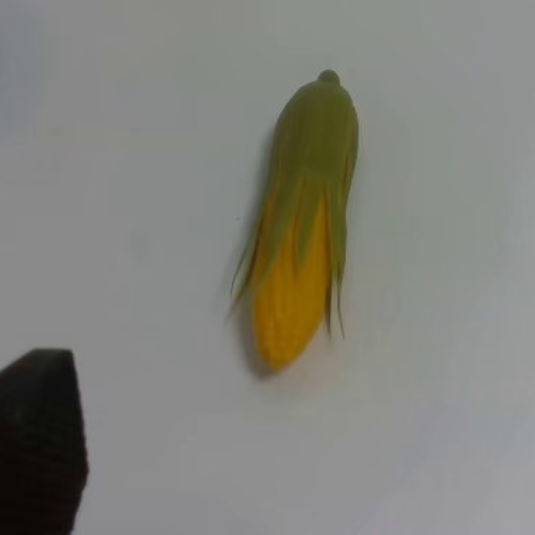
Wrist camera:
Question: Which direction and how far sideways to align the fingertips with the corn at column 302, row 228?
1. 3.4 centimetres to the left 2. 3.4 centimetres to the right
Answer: 1.

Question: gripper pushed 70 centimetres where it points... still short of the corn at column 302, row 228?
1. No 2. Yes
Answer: 1.

